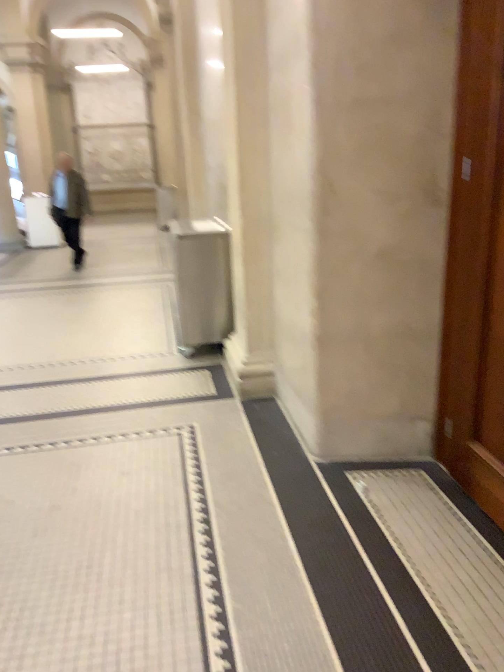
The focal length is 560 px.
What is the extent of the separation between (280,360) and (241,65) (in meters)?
1.88

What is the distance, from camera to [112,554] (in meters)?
2.29

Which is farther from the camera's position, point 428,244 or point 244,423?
point 244,423

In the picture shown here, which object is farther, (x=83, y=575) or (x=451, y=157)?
(x=451, y=157)

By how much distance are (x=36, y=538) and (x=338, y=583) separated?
4.22 ft

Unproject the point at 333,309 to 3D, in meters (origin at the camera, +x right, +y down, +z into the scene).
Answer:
(0.39, -0.13, 2.70)

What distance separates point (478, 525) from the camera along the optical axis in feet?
7.85

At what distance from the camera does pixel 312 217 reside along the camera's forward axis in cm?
261

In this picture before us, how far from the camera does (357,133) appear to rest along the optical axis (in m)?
2.47

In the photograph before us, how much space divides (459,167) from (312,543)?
67.5 inches

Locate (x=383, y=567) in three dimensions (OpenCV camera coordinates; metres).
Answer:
(0.50, 0.89, 2.15)

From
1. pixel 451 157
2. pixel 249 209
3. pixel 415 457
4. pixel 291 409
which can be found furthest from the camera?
pixel 249 209

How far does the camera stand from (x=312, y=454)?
2983 millimetres

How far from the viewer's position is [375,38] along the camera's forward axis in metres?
2.34

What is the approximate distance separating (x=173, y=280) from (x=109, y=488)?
2.00 meters

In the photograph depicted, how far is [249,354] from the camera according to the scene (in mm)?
3883

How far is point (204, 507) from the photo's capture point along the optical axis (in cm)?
258

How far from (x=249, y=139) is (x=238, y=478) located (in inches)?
82.2

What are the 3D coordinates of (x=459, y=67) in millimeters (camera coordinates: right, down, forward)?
(863, -1114, 2325)

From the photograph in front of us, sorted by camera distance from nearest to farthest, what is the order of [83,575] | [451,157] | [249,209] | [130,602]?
[130,602], [83,575], [451,157], [249,209]

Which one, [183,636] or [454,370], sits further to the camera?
[454,370]

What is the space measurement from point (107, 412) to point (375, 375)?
5.91 ft

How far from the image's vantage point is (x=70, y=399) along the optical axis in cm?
389
